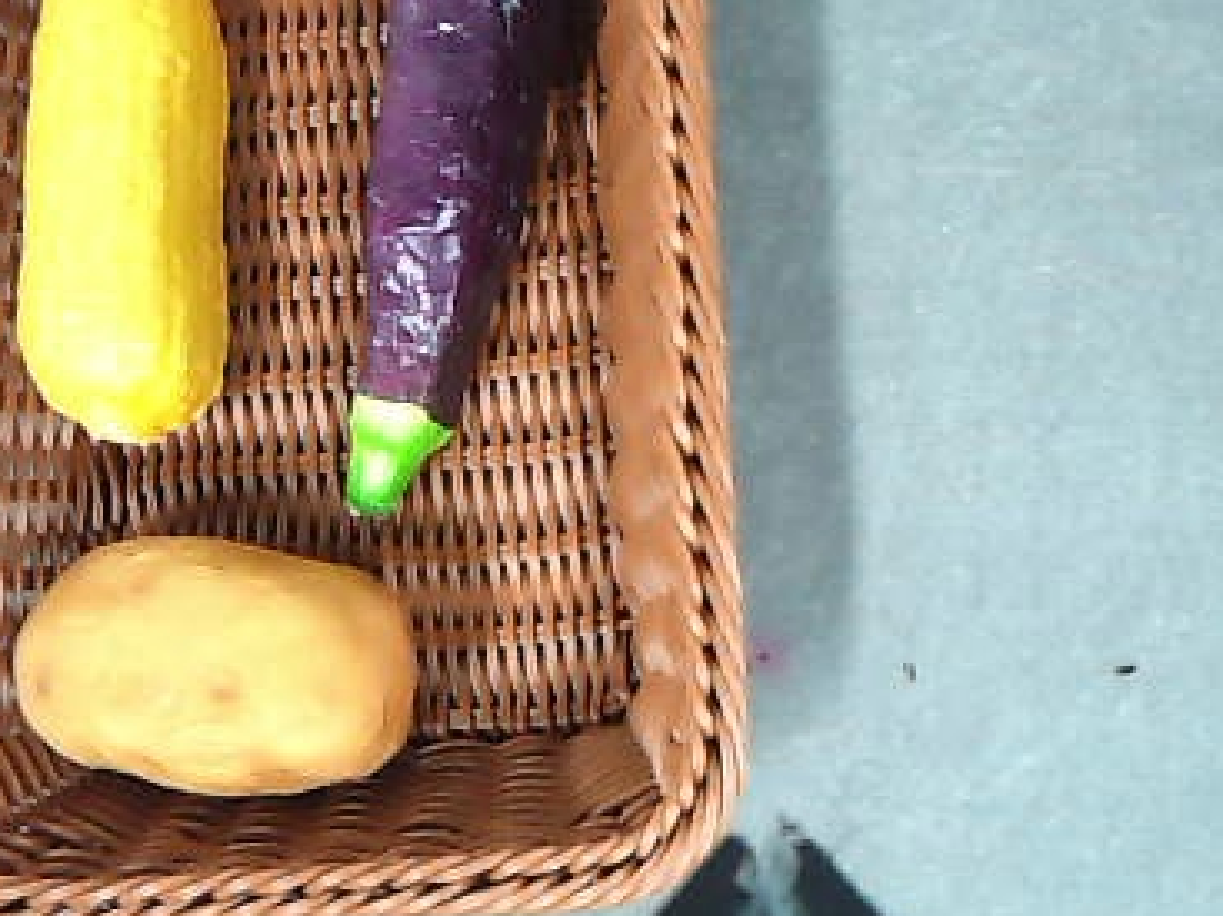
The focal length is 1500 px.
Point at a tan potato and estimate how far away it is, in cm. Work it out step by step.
Location: (211, 664)
Edges: (14, 650), (419, 684)
Apparent size = √((419 - 14)² + (684 - 650)²) = 406 px
Actual size ≈ 8.6 cm
Depth = focal length × actual size / apparent size = 1500 × 8.6 / 406 = 31.8 cm
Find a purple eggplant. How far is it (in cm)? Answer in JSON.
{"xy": [464, 101], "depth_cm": 33.9}
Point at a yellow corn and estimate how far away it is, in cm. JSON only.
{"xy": [128, 158], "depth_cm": 34.1}
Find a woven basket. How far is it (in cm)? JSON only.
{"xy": [674, 321], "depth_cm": 30.6}
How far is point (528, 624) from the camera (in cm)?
37.4
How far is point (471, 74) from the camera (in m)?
0.339
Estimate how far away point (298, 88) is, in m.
0.381
